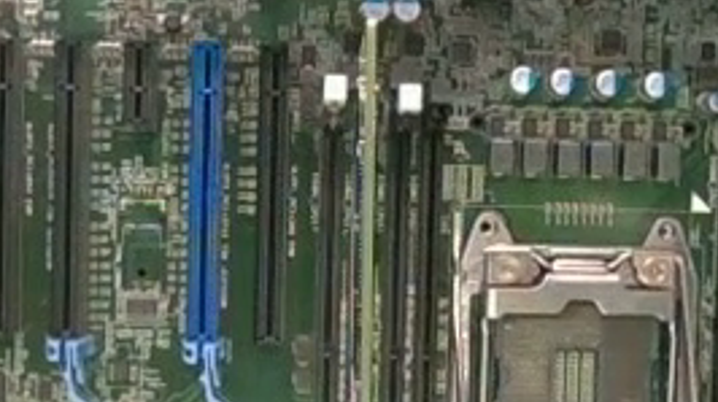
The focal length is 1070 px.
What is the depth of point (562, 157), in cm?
32.8
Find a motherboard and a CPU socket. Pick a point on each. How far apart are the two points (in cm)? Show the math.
Motherboard: pixel (279, 238), depth ≈ 33.0 cm
CPU socket: pixel (573, 346), depth ≈ 33.3 cm
Difference across the image ≈ 9.8 cm
Depth difference = 33.3 − 33.0 = 0.3 cm
Distance = √(difference across the image² + depth difference²) = √(9.8² + 0.3²) = 9.8 cm
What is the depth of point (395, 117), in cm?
32.6
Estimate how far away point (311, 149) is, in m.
0.331
